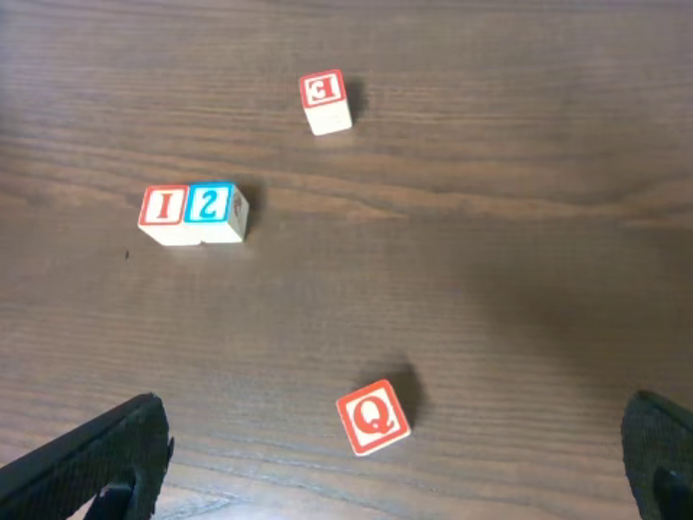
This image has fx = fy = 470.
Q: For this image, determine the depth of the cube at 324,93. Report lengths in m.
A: 0.33 m.
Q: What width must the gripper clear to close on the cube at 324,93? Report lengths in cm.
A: 3 cm.
